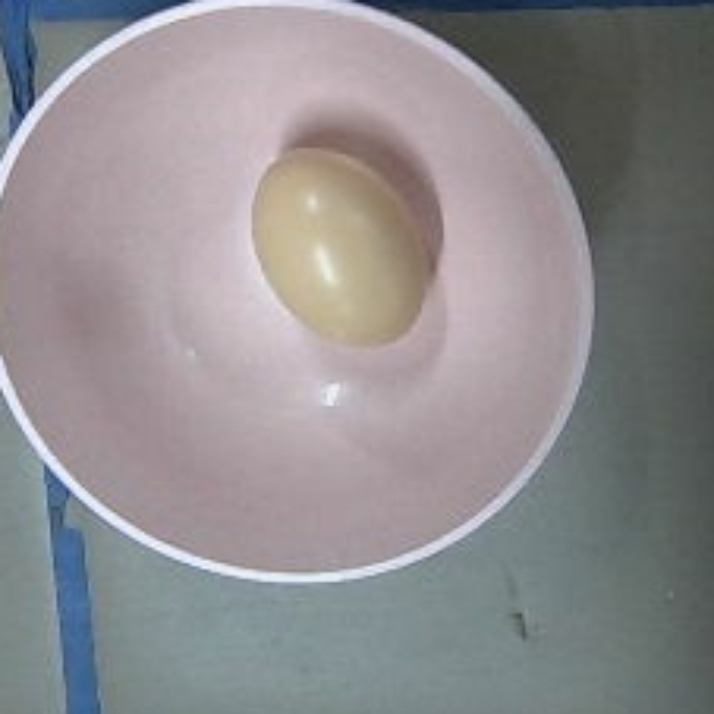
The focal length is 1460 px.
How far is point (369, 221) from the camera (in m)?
0.387
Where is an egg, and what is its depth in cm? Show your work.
Pixel: (341, 256)
Edge pixels: (264, 172), (413, 322)
Apparent span = √((413 − 264)² + (322 − 172)²) = 211 px
True span ≈ 5.7 cm
Distance = focal length × true span / apparent span = 1460 × 5.7 / 211 = 39.4 cm
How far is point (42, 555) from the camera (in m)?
0.447
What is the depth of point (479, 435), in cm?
39.4
